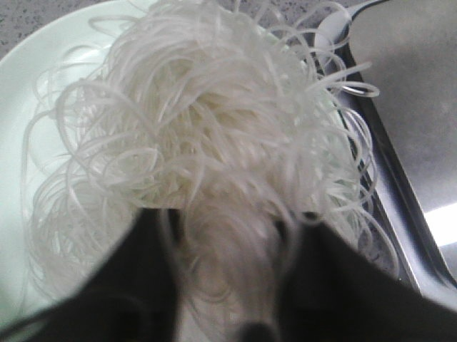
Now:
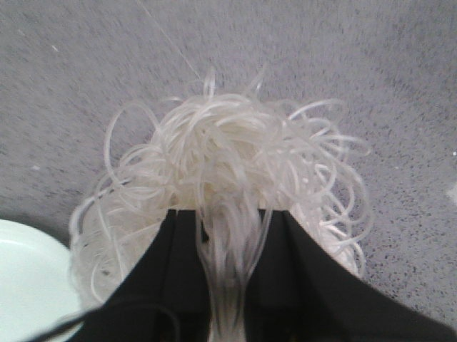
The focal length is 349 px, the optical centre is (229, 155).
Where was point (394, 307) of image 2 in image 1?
on the gripper
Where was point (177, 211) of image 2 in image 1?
on the gripper
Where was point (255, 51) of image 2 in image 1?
out of view
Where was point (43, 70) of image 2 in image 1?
out of view
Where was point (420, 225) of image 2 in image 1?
out of view
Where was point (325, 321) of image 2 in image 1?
on the gripper
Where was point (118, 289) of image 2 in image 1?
on the gripper
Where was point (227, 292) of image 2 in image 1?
moved
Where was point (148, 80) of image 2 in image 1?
out of view
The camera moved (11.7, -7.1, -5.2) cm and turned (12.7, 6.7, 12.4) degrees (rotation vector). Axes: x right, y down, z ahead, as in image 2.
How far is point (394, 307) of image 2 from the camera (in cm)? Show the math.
Match in image 1: it moves with the camera, so can't triangulate
Depth ≈ 6.9 cm
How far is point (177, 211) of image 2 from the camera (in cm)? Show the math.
Match in image 1: it moves with the camera, so can't triangulate
Depth ≈ 11.1 cm
